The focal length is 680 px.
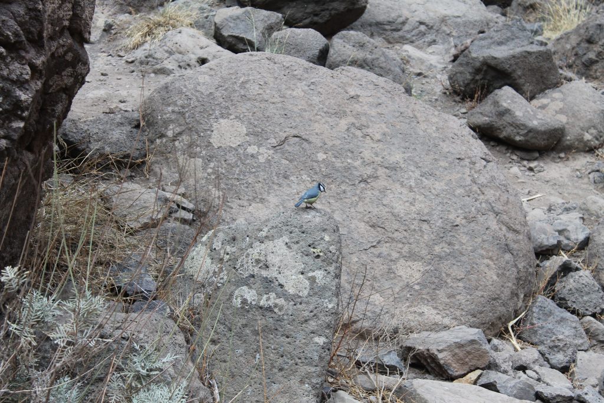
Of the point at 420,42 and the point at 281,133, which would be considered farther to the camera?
the point at 420,42

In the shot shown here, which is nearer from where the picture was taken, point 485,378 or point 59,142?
point 485,378

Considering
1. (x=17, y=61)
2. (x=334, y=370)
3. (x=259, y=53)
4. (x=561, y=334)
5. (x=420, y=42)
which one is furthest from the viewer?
(x=420, y=42)

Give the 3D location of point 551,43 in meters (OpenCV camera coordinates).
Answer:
(2.93, -1.85, 7.98)

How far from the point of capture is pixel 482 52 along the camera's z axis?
6.81m

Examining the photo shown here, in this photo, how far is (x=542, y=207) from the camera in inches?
224

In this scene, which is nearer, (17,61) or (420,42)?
(17,61)

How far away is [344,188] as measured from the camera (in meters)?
4.18

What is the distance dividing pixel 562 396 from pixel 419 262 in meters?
1.06

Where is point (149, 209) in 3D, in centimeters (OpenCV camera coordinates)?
(-87, 4, 388)

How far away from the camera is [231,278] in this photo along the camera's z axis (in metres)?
2.87

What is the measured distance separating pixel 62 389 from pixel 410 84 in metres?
5.35

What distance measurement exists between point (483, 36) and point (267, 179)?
3902 mm

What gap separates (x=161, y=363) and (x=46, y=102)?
3.85 ft

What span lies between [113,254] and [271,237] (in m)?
0.87

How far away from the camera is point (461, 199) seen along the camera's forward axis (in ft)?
13.9

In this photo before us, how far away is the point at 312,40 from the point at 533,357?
3.83 meters

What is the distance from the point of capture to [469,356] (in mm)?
3439

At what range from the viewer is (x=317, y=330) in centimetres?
264

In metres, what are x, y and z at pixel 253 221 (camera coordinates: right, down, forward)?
(-0.22, 0.09, 3.04)

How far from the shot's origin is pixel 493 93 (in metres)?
6.36

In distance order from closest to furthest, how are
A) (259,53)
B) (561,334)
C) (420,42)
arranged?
1. (561,334)
2. (259,53)
3. (420,42)

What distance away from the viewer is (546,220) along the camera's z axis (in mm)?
5316
